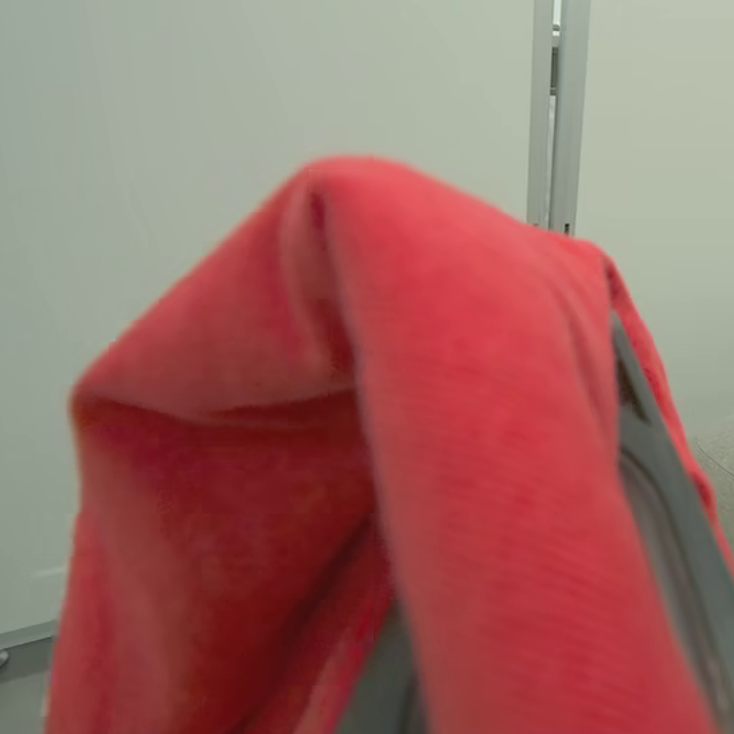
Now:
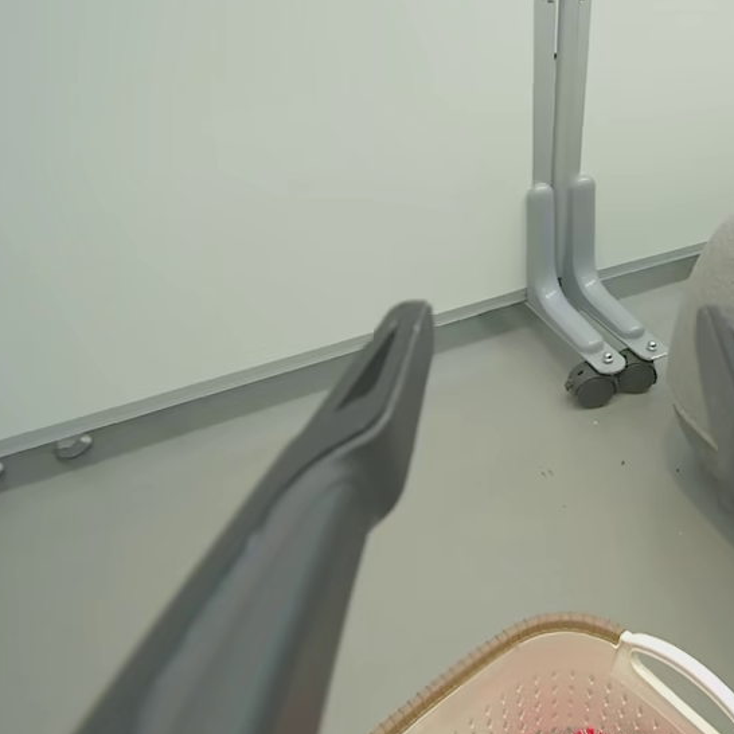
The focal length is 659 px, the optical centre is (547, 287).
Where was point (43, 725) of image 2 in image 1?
out of view
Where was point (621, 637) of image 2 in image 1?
out of view
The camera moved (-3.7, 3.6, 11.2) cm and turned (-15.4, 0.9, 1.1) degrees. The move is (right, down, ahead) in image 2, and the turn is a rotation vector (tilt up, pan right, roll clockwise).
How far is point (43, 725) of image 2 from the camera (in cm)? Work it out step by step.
Match in image 1: out of view, so can't triangulate
Estimated depth ≈ 50.1 cm
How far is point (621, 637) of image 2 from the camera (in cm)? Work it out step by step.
Match in image 1: out of view, so can't triangulate
Estimated depth ≈ 43.2 cm
